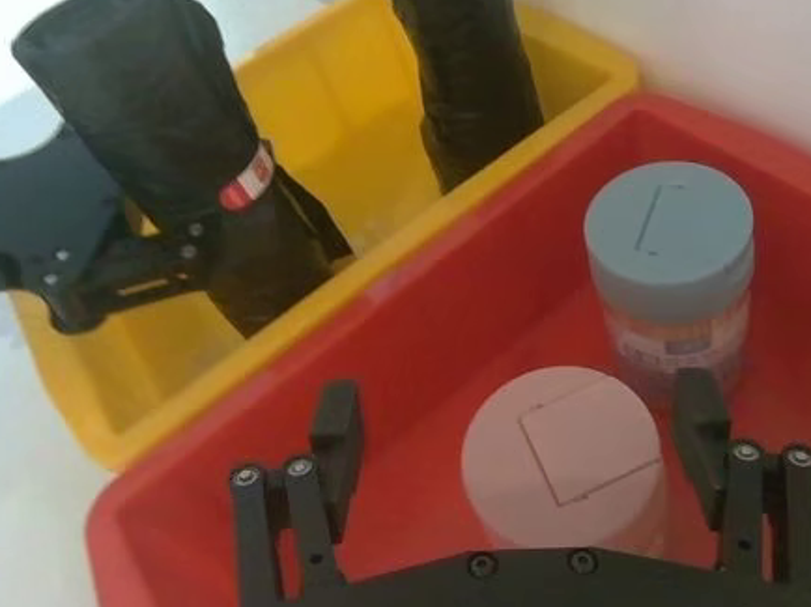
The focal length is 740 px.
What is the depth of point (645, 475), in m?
0.172
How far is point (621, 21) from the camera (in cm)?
30.2
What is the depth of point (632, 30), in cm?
29.9
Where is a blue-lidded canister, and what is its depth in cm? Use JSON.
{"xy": [671, 268], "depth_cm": 20.7}
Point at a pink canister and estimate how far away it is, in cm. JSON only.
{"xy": [563, 467], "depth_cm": 17.7}
